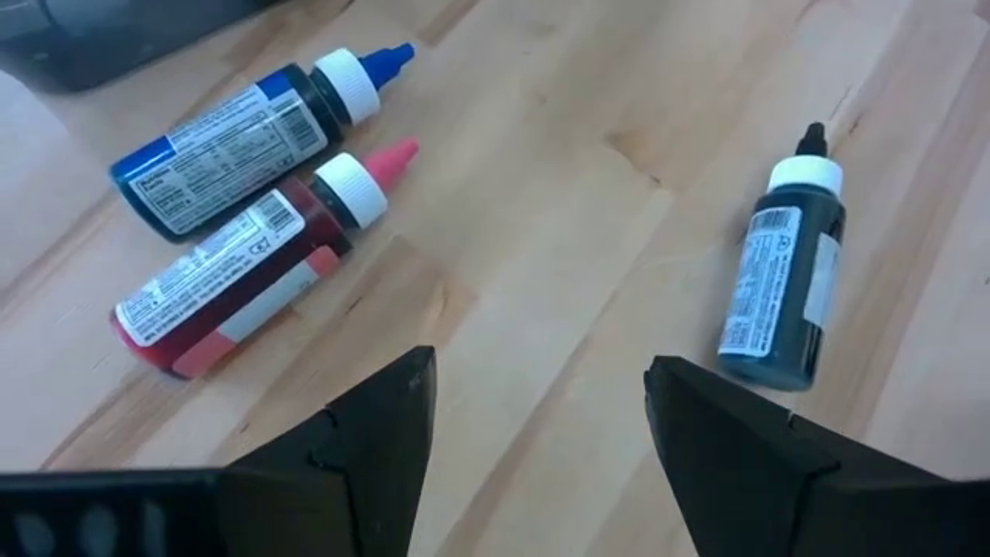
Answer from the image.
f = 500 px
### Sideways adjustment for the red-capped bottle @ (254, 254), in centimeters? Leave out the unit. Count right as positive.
-9.2

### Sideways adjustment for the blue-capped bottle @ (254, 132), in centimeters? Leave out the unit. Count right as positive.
-9.8

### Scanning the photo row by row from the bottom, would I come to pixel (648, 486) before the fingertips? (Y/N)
Y.

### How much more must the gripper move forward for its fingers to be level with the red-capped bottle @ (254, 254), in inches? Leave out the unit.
2.5

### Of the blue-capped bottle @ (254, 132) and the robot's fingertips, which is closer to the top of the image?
The blue-capped bottle @ (254, 132).

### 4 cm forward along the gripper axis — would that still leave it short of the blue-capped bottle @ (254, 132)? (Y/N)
Y.

